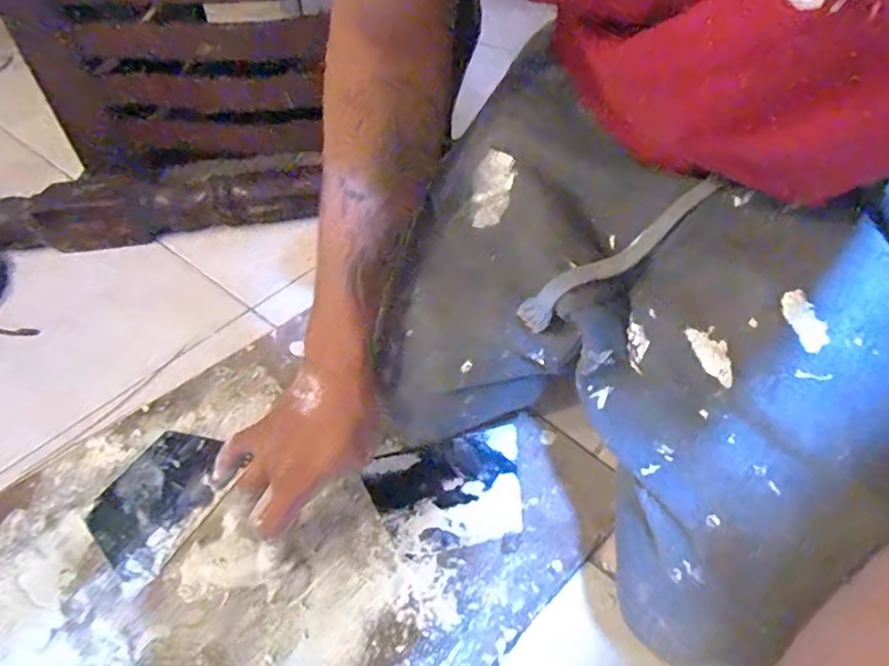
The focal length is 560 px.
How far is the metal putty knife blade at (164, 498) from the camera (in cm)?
47.0
